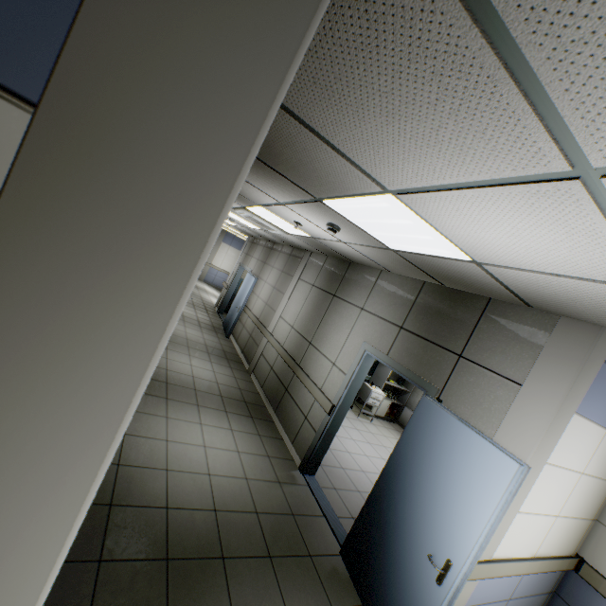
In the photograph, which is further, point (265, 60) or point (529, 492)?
point (529, 492)

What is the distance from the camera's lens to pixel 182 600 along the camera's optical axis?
2.29 meters

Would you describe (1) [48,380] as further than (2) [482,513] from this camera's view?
No

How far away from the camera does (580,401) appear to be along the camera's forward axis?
8.25 feet

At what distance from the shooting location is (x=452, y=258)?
259 centimetres

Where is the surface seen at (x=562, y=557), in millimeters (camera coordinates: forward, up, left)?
(3307, -2774, -2836)

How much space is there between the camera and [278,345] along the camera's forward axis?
6605 mm

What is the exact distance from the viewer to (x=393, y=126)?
1245 mm

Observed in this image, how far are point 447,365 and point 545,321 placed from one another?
0.99m

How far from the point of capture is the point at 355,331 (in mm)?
4766

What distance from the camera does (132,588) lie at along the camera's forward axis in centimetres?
221

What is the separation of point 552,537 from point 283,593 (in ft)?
9.19

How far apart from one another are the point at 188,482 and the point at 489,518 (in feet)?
9.58

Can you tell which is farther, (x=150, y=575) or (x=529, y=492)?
(x=529, y=492)

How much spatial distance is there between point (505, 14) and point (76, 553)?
3659 millimetres

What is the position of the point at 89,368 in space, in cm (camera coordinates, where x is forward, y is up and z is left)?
(54, -12, 38)

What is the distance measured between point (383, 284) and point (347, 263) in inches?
47.2

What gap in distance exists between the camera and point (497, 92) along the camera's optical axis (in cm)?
87

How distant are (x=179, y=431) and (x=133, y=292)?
423 centimetres

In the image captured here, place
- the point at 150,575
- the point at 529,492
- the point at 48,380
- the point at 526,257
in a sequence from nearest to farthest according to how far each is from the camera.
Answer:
the point at 48,380 < the point at 526,257 < the point at 150,575 < the point at 529,492

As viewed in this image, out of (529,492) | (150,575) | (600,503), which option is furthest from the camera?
(600,503)

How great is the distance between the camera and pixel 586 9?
0.61 meters

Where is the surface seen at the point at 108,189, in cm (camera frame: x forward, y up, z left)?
(48, 18, 31)
